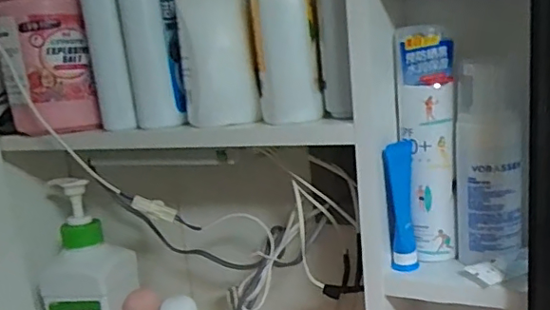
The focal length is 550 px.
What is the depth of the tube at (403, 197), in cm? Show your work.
Edge pixels: (398, 140), (403, 272)
Physical size ~ 10.0 cm
Size in pixels = sqrt((403 - 398)**2 + (272 - 140)**2) = 132 px
Depth = focal length * physical size / size in pixels = 550 * 10.0 / 132 = 41.7 cm
